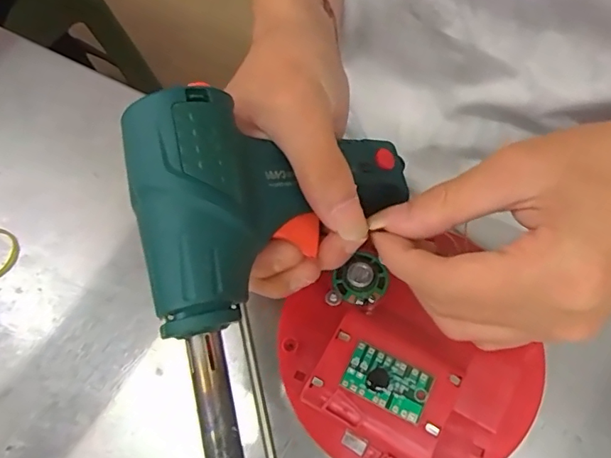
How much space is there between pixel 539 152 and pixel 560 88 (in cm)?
12.7

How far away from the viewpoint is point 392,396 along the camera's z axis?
0.22 metres

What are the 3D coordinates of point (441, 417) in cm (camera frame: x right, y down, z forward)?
(5.8, 8.0, 21.9)

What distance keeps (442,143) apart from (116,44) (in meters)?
0.78

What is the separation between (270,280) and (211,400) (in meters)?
0.06

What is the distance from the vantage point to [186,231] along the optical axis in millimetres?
175

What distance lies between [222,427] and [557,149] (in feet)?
0.51

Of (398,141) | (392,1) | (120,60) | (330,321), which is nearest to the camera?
(330,321)

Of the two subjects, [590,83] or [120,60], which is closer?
[590,83]

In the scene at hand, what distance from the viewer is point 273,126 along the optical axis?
0.694 feet

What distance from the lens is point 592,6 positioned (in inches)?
9.64

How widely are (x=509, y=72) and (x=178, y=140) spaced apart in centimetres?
22.5

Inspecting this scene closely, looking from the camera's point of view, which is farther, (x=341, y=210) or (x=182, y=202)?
(x=341, y=210)

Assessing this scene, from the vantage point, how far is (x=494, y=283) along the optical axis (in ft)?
0.57

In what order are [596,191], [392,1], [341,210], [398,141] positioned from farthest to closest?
[398,141] > [392,1] > [341,210] > [596,191]

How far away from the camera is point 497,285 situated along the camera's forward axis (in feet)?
0.57

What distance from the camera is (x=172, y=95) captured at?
18.3 cm

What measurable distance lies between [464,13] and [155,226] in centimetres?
23.4

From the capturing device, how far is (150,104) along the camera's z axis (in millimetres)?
183

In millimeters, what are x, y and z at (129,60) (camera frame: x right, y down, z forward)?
(-337, -323, 965)

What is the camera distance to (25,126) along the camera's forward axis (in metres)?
0.33

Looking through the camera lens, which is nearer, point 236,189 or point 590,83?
point 236,189

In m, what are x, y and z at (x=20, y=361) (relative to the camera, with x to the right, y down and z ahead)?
(-0.175, 0.081, 0.320)
